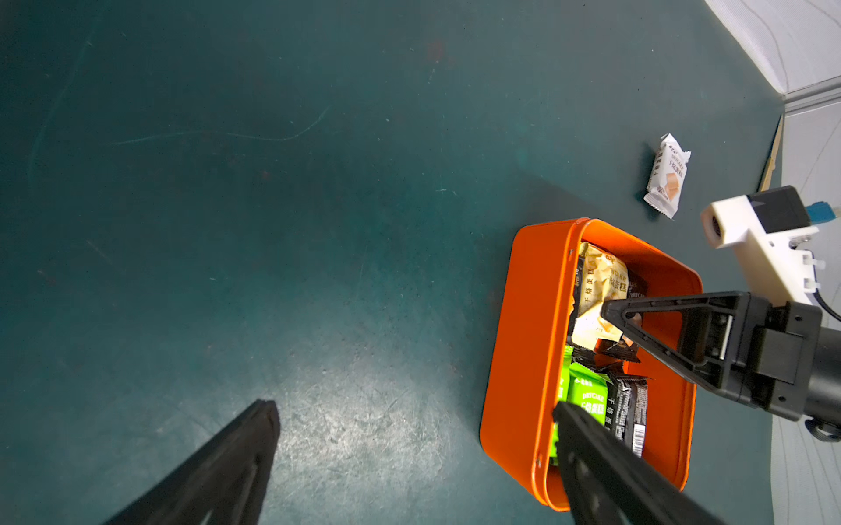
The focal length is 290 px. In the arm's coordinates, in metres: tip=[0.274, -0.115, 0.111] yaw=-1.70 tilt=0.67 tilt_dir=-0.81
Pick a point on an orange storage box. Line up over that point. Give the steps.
Orange storage box: pixel (521, 400)
Spot straight below the gripper: (346, 349)
Gap right in the image ~ 0.111 m
Gap up in the image ~ -0.037 m
Image right, in the arm's axes = (cos(yaw), sin(yaw)) = (cos(-1.70), sin(-1.70)) = (-0.129, -0.992)
Image up, in the arm's axes = (-sin(yaw), cos(yaw)) = (0.992, -0.129)
Move = gap right * image right + gap up * image up = 0.111 * (-0.129, -0.992) + (-0.037) * (0.992, -0.129) = (-0.051, -0.105) m
New position = tip + move = (0.274, -0.115) + (-0.051, -0.105) = (0.223, -0.220) m
Length of the move = sqrt((-0.051)**2 + (-0.105)**2) = 0.117 m
Lined up before the move (within 0.02 m)? 0.117 >= 0.02, so no
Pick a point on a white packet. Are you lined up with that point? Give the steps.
White packet: pixel (664, 188)
Spot straight below the gripper: (346, 349)
Gap right in the image ~ 0.344 m
Gap up in the image ~ 0.127 m
Image right, in the arm's axes = (cos(yaw), sin(yaw)) = (cos(-1.70), sin(-1.70)) = (-0.129, -0.992)
Image up, in the arm's axes = (-sin(yaw), cos(yaw)) = (0.992, -0.129)
Move = gap right * image right + gap up * image up = 0.344 * (-0.129, -0.992) + 0.127 * (0.992, -0.129) = (0.082, -0.358) m
New position = tip + move = (0.274, -0.115) + (0.082, -0.358) = (0.356, -0.473) m
Length of the move = sqrt(0.082**2 + (-0.358)**2) = 0.367 m
Lined up (within 0.02 m)? 0.367 >= 0.02, so no
